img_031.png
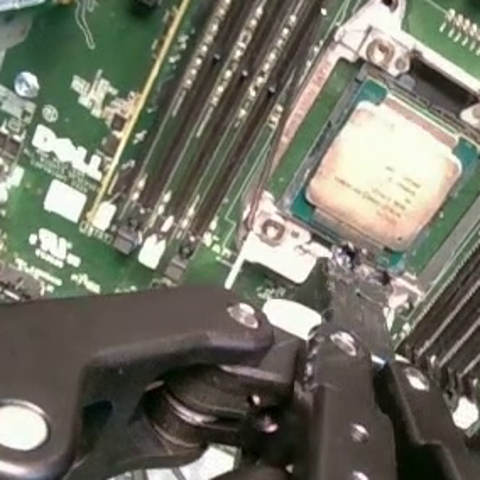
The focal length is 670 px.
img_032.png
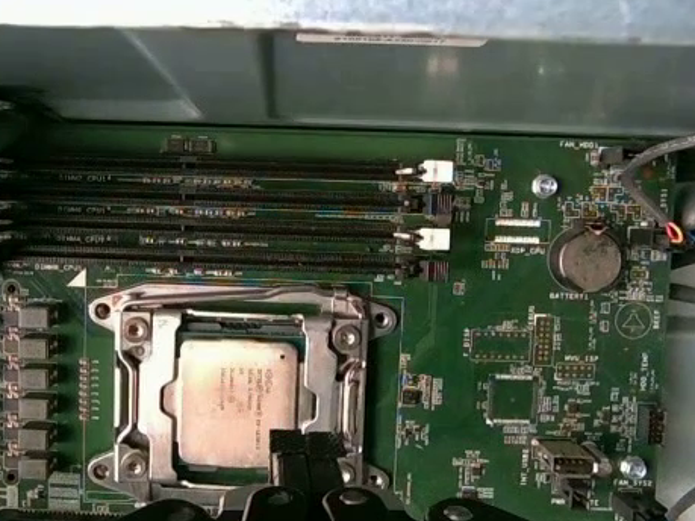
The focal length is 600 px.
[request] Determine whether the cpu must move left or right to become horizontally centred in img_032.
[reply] right
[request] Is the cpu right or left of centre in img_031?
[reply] right
